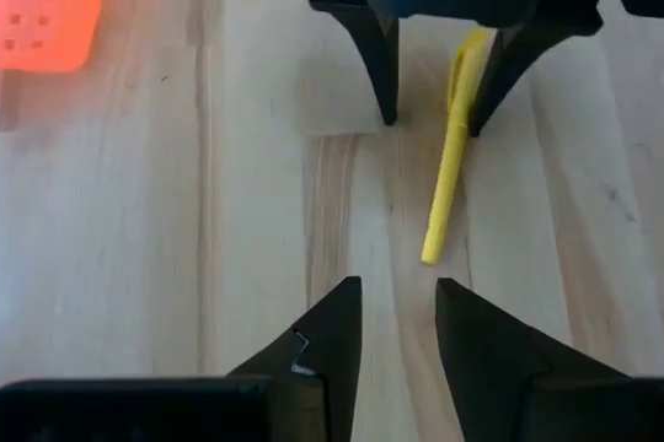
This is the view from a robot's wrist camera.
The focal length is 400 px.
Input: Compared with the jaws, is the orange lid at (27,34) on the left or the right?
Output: left
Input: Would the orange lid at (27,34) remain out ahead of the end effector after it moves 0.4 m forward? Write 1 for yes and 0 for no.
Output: 0
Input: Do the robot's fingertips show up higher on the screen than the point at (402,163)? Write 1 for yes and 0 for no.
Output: 0
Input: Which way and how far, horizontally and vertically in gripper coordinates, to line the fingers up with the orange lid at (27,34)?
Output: 0.225 m left, 0.083 m up
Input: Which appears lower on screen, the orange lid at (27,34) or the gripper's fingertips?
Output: the gripper's fingertips
